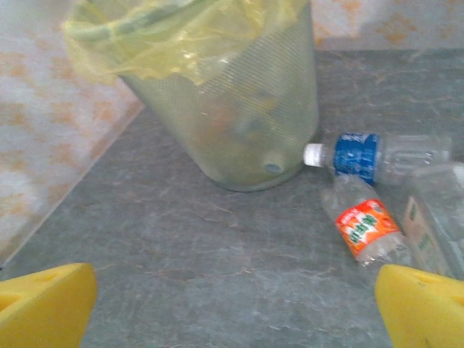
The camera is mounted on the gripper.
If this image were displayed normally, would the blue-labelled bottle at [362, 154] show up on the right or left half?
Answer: right
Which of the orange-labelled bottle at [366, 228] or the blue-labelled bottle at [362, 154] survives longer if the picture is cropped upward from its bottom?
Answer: the blue-labelled bottle
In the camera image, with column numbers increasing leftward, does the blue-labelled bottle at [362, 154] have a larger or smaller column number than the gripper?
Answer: smaller
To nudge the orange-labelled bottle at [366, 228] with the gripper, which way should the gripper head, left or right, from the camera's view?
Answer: right
